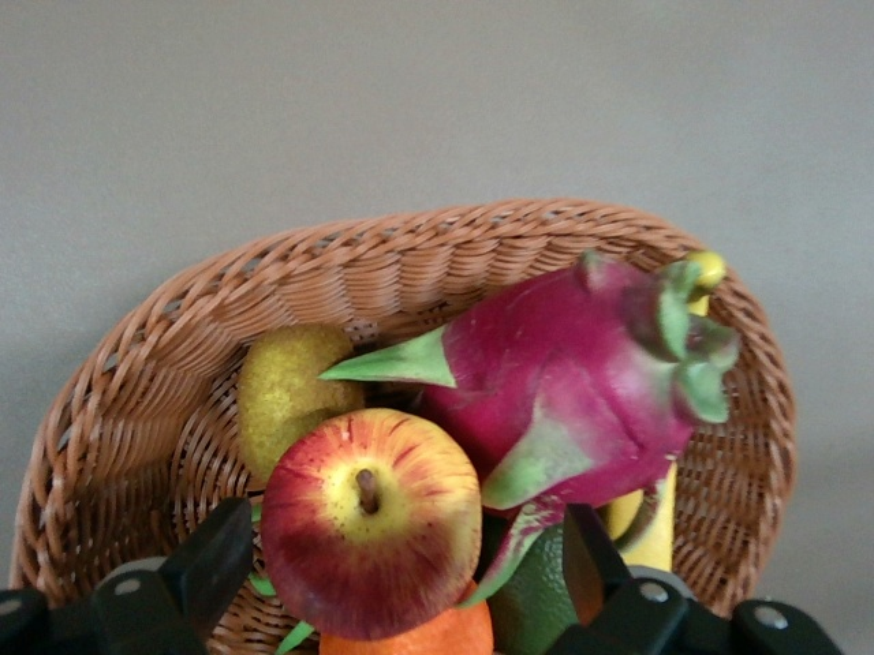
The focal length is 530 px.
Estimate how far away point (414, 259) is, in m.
0.226
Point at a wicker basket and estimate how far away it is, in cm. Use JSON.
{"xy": [134, 457], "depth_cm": 20.8}
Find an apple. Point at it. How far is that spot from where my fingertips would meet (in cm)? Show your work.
Where the fingertips would meet: pixel (408, 533), depth ≈ 16.4 cm
Apple: pixel (372, 515), depth ≈ 15.7 cm
Forward = object depth − fingertip depth = 15.7 − 16.4 = -0.7 cm
Right of the fingertips ≈ -1.0 cm
Down from the fingertips ≈ -0.8 cm
Distance = √(forward² + right² + down²) = √((-0.7)² + (-1.0)² + (-0.8)²) = 1.5 cm
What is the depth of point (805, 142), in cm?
35.1
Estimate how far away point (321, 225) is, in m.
0.202
